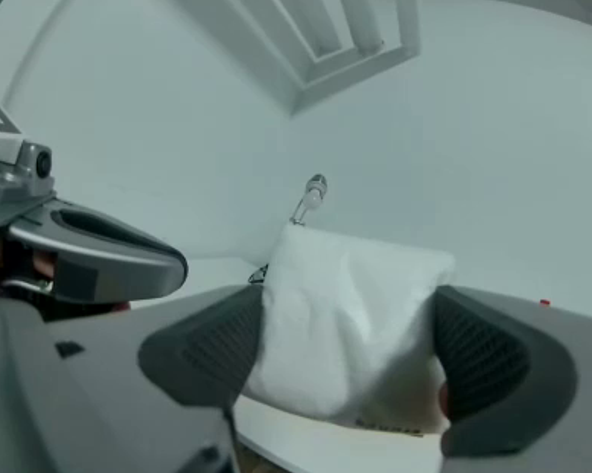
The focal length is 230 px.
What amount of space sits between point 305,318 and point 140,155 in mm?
715

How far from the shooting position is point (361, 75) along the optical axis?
853mm

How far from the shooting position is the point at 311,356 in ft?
0.318

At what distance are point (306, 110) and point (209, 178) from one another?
562mm

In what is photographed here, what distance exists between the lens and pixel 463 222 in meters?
0.654

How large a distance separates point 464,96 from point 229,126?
3.083ft

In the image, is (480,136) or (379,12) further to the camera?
(379,12)

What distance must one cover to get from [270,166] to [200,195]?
36.7cm

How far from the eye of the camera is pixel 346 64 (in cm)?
89.2

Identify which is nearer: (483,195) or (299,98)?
(483,195)

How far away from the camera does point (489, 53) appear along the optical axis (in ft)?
1.807

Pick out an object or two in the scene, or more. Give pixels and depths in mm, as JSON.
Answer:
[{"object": "tissue pack", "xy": [346, 320], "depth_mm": 92}]

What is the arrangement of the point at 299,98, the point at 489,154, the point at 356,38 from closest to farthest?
1. the point at 489,154
2. the point at 356,38
3. the point at 299,98

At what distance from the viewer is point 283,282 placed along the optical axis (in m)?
0.106

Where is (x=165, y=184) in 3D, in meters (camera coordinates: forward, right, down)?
(0.691, -0.418, -0.144)

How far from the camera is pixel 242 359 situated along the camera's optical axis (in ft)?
0.304

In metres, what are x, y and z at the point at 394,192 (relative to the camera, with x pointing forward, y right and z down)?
(0.773, 0.358, -0.151)

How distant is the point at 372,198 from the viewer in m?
0.815
